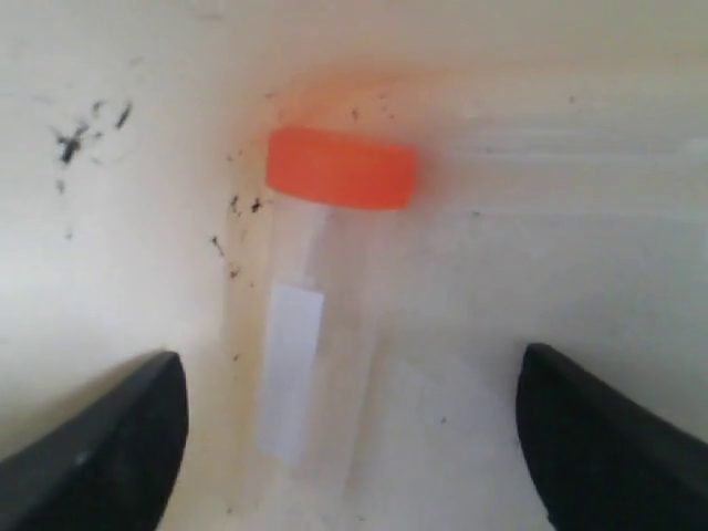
(1) How distant is the orange-red cap from the gripper fingertips? Report lengths in cm. No need to be exact. Say it as you would aloud.
Solution: Five centimetres.
